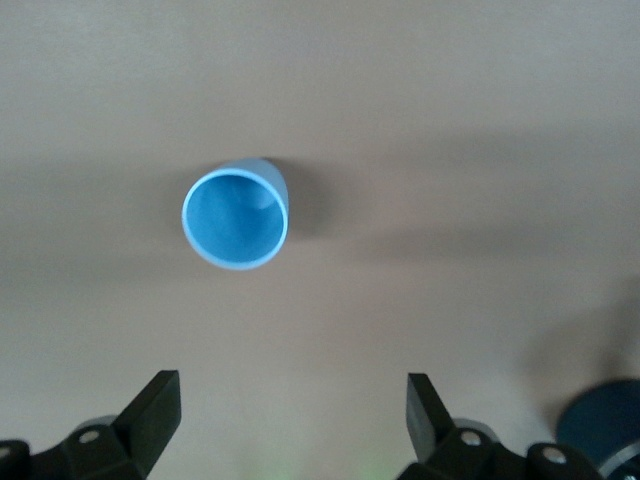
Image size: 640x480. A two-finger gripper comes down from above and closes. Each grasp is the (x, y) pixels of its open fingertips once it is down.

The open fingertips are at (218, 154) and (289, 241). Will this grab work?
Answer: Yes

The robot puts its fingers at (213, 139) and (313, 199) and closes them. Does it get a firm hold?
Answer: No

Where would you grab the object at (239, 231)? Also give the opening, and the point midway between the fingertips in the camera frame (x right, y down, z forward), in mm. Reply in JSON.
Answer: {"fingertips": [[191, 180], [290, 236]], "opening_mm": 90, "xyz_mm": [-65, -26, 314]}

